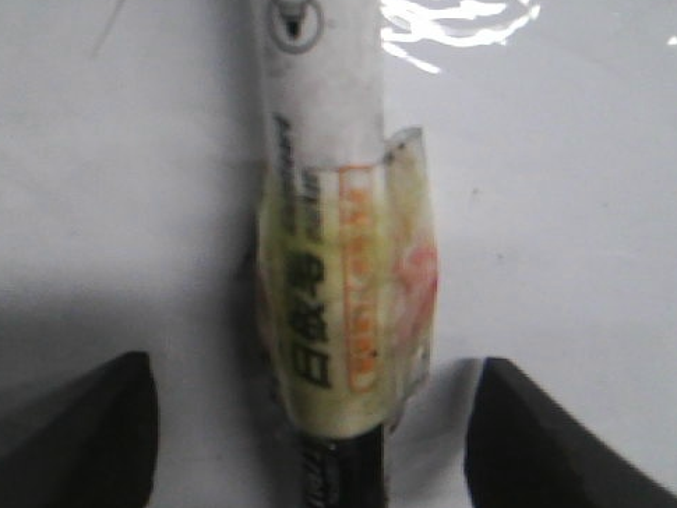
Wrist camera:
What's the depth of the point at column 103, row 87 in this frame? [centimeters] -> 10.1 cm.
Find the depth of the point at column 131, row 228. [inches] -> 4.3 in.
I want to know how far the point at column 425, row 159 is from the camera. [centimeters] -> 10.8 cm.
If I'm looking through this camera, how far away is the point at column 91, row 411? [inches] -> 3.6 in.
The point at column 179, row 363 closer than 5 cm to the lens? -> No.
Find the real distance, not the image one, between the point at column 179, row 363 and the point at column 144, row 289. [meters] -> 0.015 m.
